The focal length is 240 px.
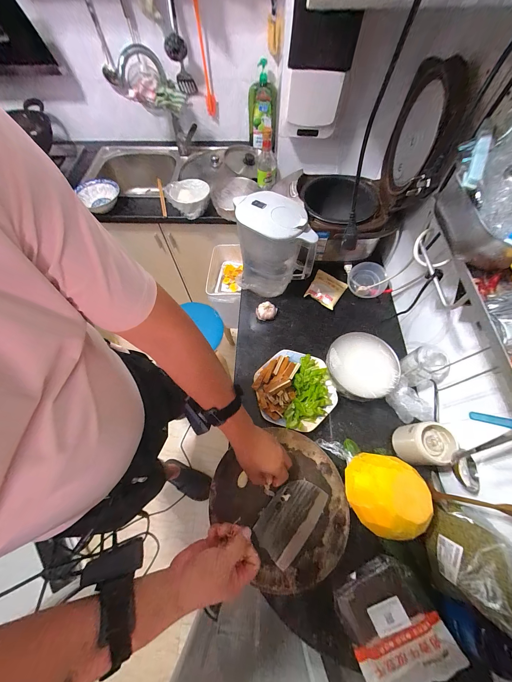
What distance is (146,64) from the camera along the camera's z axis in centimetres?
87.9

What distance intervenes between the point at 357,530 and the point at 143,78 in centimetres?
163.9

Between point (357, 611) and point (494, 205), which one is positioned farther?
point (357, 611)

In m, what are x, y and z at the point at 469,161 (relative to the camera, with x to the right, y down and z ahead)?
(0.260, -0.219, 0.292)

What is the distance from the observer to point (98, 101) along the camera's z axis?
3.494 feet

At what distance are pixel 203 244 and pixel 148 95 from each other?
1.826ft

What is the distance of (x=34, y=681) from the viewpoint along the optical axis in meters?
0.23

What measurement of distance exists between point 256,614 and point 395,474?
0.55 m

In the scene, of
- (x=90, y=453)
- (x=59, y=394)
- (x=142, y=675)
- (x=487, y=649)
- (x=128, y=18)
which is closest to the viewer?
(x=59, y=394)

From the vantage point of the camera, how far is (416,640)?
41.2 cm

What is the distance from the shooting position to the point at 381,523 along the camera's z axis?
0.42 meters

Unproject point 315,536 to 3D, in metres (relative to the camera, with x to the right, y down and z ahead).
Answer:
(0.119, 0.388, 0.474)

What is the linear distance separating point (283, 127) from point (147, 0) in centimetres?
62.0

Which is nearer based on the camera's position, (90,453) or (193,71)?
(90,453)

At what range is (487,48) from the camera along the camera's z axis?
0.39 m

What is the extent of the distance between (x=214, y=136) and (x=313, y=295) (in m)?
0.97

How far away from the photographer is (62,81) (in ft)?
3.31

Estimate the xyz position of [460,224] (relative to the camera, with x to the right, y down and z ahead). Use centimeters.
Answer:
(27.0, -15.5, 31.7)

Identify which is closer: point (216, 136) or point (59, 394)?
point (59, 394)

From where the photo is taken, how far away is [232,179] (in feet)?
3.06

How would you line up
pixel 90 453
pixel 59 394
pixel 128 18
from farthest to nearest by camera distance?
pixel 128 18
pixel 90 453
pixel 59 394

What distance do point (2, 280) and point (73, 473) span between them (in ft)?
0.71

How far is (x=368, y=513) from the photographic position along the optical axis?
0.44 m
